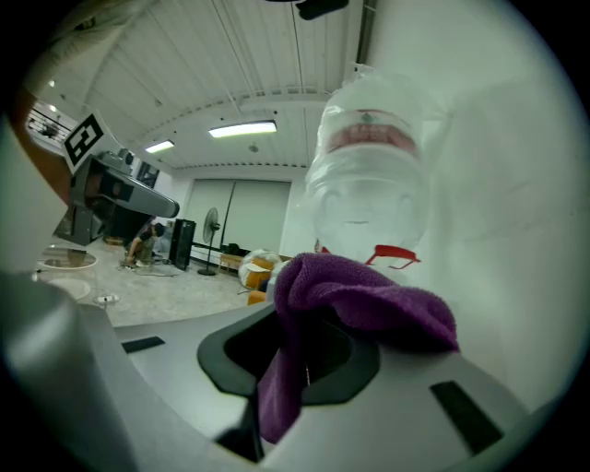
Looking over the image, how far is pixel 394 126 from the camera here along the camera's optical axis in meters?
0.177

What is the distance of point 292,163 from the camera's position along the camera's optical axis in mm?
3299

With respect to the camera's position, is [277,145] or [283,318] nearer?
[283,318]

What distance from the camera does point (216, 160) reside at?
3.339 metres

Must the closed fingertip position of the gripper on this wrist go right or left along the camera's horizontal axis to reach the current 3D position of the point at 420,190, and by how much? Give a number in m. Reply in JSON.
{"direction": "right", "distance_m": 0.217}

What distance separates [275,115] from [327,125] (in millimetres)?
2392

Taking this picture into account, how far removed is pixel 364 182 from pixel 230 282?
2.606 meters

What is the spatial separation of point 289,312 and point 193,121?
11.244 ft

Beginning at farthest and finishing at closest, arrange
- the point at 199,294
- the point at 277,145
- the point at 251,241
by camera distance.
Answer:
the point at 251,241 > the point at 277,145 > the point at 199,294

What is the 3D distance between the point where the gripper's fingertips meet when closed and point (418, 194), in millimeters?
254

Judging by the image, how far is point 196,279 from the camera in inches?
79.36

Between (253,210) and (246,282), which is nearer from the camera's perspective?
(246,282)

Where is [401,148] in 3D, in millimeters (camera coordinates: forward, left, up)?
(175, -172, 136)

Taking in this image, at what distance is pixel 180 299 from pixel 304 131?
3188 mm

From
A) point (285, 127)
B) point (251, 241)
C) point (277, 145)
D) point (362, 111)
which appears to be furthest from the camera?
point (251, 241)

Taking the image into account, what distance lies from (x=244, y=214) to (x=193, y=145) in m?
2.203

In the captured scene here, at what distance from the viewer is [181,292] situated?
4.733ft

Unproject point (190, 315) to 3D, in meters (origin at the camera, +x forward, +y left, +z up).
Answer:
(1.062, 1.056, -0.835)

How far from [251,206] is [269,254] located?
1.637 m

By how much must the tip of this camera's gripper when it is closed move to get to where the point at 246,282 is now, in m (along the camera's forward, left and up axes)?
(2.129, 0.848, -0.816)

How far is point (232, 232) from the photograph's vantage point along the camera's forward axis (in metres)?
3.474

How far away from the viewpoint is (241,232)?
3.434 m

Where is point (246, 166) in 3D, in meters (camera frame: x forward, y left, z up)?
(3.526, 1.379, 1.818)

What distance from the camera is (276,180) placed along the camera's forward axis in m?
3.381

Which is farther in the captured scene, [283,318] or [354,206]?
[354,206]

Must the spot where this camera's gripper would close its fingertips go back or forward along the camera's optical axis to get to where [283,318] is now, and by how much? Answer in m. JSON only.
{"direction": "back", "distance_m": 0.021}

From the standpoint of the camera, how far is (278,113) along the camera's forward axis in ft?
6.084
